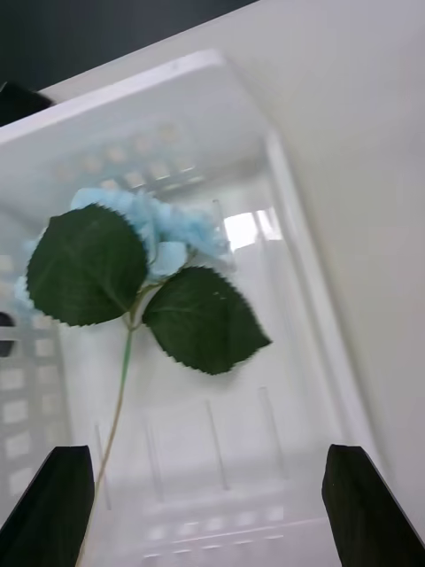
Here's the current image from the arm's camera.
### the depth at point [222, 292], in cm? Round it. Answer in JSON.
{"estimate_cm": 29}

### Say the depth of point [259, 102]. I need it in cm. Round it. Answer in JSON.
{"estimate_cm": 36}

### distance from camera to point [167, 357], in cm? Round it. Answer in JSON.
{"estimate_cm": 32}

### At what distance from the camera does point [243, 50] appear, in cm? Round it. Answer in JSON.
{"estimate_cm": 38}

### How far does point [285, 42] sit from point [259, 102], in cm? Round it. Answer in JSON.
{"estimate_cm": 8}

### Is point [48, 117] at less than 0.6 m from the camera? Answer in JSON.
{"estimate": true}

